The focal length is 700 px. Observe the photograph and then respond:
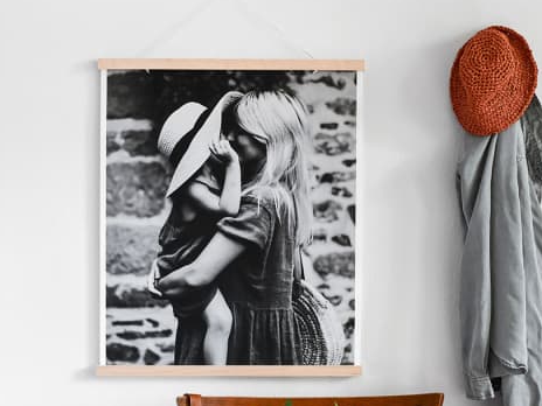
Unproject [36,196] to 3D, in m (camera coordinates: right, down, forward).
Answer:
(-0.59, -0.02, 1.82)

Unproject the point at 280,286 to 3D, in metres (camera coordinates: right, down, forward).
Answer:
(0.03, 0.20, 1.71)

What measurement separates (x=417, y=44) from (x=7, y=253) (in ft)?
3.80

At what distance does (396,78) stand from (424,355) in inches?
27.4

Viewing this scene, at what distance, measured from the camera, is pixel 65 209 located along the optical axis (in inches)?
71.2

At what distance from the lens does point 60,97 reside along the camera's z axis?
1819mm

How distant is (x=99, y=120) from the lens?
1799 mm

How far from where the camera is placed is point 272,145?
5.67ft

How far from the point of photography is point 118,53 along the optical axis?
5.91 feet

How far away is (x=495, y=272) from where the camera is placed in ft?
5.24

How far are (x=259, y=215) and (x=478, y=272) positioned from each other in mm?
542

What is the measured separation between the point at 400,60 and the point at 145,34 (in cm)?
64

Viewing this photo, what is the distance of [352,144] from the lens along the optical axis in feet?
5.64

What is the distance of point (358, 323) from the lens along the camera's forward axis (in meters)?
1.71

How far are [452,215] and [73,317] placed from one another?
984 mm

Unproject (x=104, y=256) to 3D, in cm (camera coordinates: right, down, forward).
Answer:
(-41, 13, 177)

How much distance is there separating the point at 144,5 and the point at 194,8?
0.13 metres

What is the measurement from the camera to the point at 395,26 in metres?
1.74
